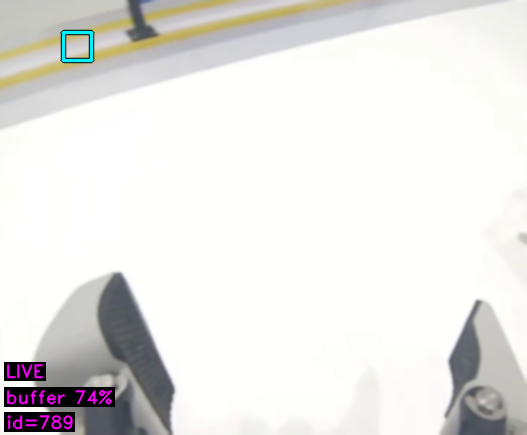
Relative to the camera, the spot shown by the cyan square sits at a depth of 1606 mm.
